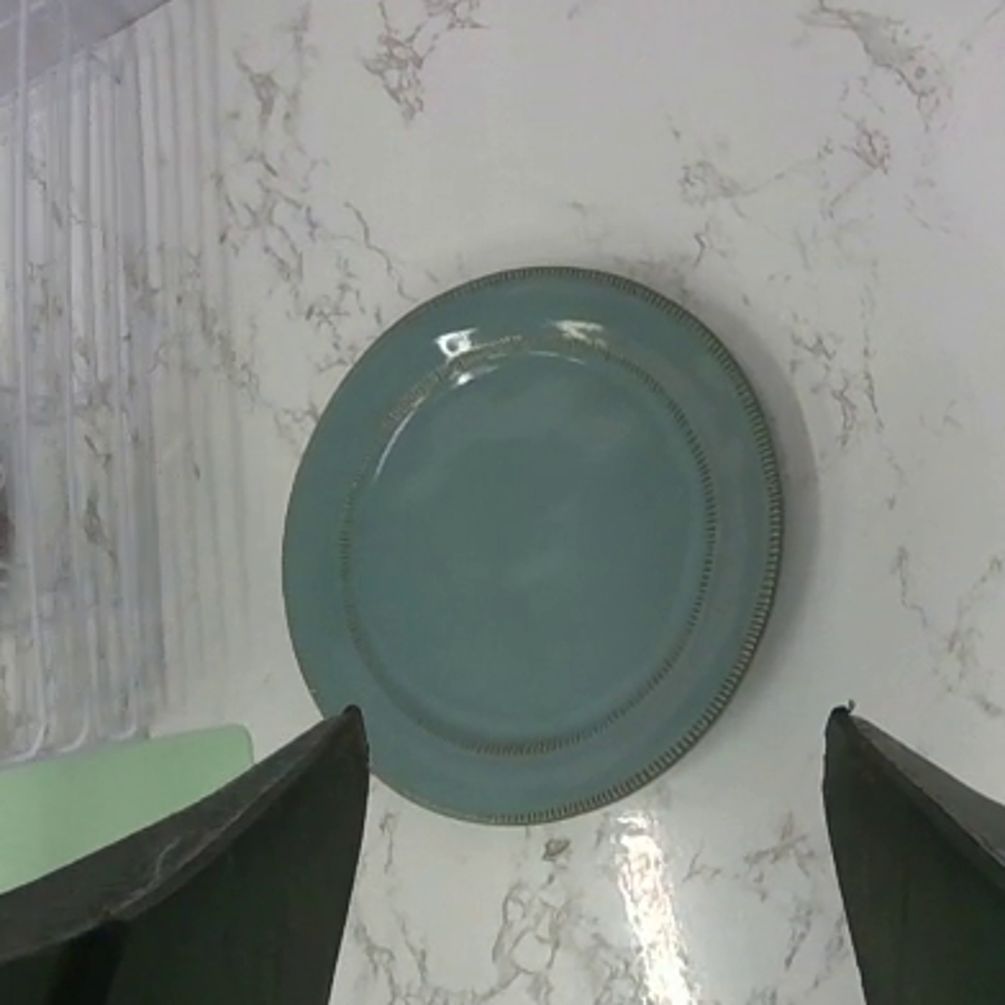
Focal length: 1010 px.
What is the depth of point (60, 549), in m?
0.524
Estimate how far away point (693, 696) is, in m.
0.361
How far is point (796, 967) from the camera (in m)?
0.354
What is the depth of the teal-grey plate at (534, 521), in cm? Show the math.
Physical size ≈ 21.8 cm
Edges: (531, 270), (531, 821)
Apparent size = 821 - 270 = 551 px
Distance from the camera = focal length * physical size / apparent size = 1010 * 21.8 / 551 = 40.0 cm
